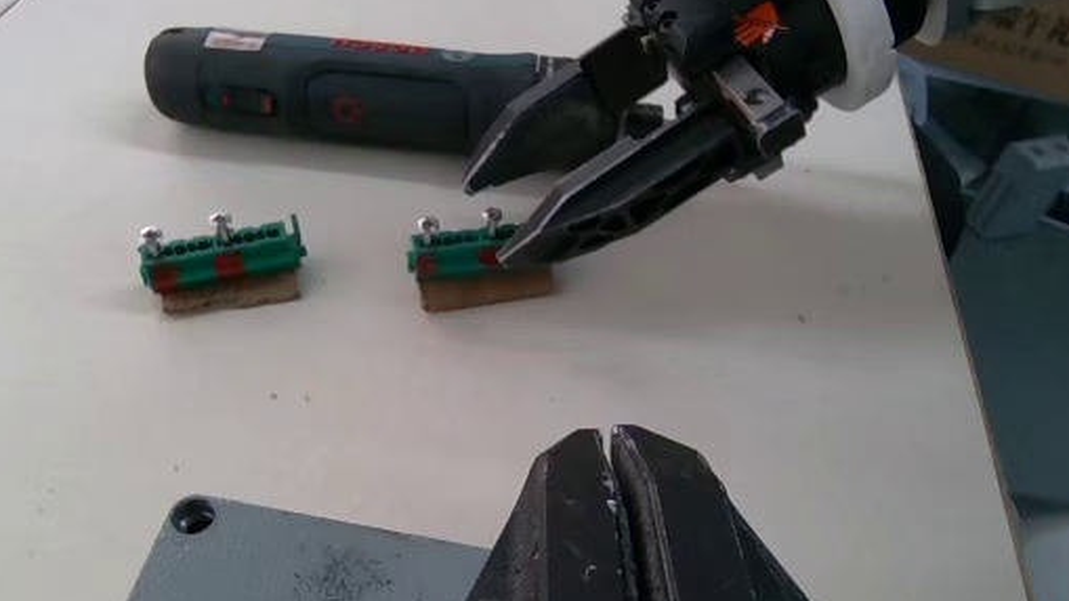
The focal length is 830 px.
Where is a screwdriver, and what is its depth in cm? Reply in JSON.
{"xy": [232, 80], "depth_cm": 28.2}
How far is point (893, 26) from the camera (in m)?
0.235
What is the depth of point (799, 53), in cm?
22.7
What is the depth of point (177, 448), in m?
0.227
